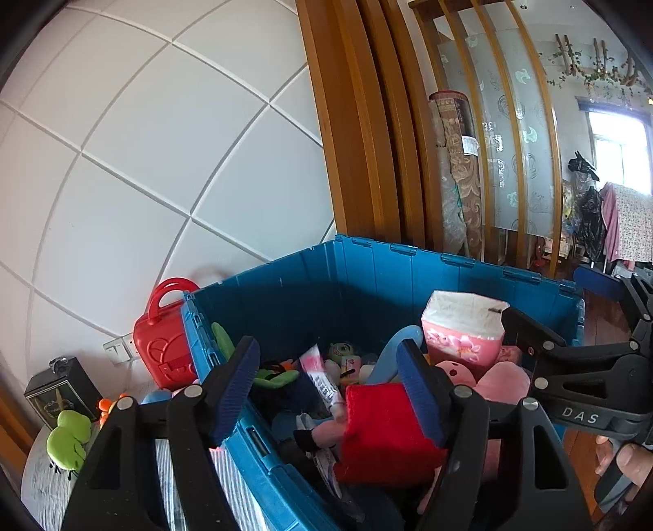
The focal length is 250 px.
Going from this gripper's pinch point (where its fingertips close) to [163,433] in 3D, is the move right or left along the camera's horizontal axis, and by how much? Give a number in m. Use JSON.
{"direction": "left", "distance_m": 0.057}

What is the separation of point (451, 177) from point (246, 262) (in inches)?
37.56

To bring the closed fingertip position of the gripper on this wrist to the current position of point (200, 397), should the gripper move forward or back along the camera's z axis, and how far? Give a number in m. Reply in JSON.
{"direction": "back", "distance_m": 0.059}

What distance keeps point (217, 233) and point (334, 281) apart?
0.364 meters

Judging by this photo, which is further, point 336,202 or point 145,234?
point 336,202

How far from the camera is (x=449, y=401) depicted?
0.239 ft

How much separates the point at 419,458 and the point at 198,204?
723 millimetres

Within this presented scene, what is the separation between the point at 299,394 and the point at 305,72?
94.3 centimetres

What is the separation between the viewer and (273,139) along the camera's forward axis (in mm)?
683

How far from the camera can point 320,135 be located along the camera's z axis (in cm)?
75.9

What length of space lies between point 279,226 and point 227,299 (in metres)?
0.343

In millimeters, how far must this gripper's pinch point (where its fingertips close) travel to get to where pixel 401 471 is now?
118

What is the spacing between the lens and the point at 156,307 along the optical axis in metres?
0.502

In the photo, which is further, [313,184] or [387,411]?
[313,184]

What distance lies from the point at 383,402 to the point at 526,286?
29.2 centimetres

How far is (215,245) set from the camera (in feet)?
2.215

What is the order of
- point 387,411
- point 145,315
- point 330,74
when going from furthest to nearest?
point 330,74 → point 145,315 → point 387,411

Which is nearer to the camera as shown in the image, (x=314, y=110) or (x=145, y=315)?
(x=145, y=315)

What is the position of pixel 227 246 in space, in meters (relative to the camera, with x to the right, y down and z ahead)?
(-0.290, -0.087, 0.697)

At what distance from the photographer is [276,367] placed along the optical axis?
53.5cm

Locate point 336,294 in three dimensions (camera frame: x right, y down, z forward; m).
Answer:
(0.028, 0.049, 0.670)

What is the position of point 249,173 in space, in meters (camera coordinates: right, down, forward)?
(-0.226, -0.303, 0.676)

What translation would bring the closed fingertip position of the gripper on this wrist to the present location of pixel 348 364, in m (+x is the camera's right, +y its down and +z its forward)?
(0.051, 0.160, 0.399)

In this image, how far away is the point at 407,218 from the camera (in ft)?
2.856

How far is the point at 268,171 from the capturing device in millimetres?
704

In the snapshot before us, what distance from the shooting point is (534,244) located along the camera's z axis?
223.9 centimetres

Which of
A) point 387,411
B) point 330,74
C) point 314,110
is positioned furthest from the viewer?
point 314,110
